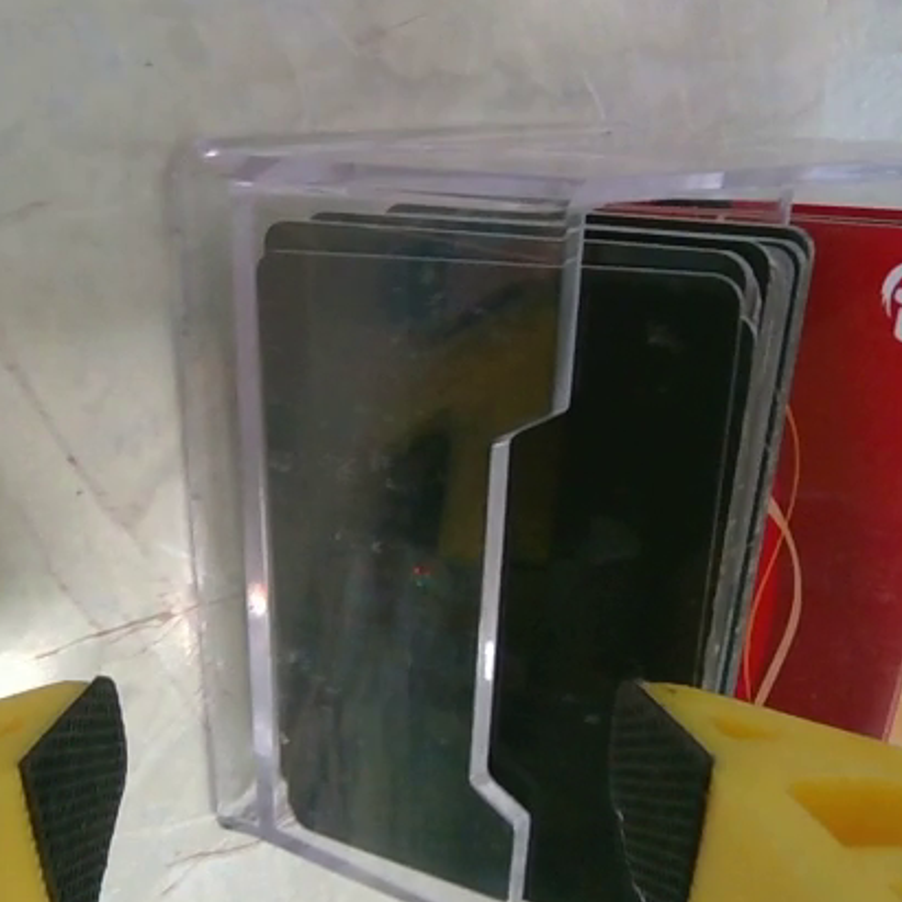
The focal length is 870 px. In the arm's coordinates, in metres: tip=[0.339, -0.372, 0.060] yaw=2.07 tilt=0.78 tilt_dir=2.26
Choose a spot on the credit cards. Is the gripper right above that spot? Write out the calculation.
Credit cards: at (900, 488)
Where the gripper would land: (169, 593)
Offset right in the image ≈ 0.078 m
Offset up in the image ≈ 0.013 m
Image right, in the arm's axes = (cos(yaw), sin(yaw)) = (cos(2.07), sin(2.07)) = (-0.479, 0.878)
Image up, in the arm's axes = (-sin(yaw), cos(yaw)) = (-0.878, -0.479)
Move = offset right × image right + offset up × image up = 0.078 × (-0.479, 0.878) + 0.013 × (-0.878, -0.479) = (-0.049, 0.062) m
New position = tip + move = (0.339, -0.372) + (-0.049, 0.062) = (0.290, -0.310) m
Distance to move = √((-0.049)² + 0.062²) = 0.079 m
Lined up (within 0.02 m)? 0.079 ≥ 0.02, so no
